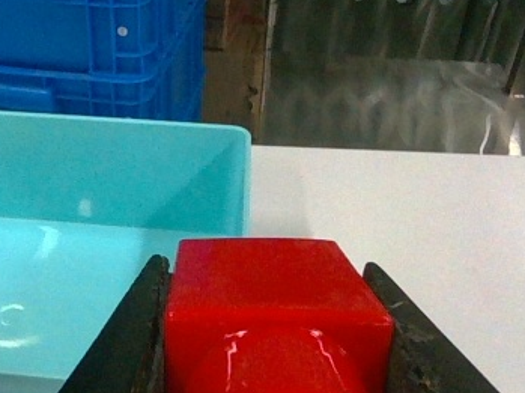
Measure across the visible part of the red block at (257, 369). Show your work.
True size ≈ 2.8 cm
Endpoints: (167, 372), (385, 366)
Size in the image = √((385 - 167)² + (372 - 366)²) = 218 px
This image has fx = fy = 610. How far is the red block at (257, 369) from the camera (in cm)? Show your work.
Distance from the camera = focal length × true size / size in the image = 610 × 2.8 / 218 = 7.8 cm
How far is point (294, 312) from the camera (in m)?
0.08
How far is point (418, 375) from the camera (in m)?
0.07
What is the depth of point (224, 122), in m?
1.13
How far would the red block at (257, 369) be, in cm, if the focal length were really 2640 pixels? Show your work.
Distance from the camera = focal length × true size / size in the image = 2640 × 2.8 / 218 = 33.9 cm
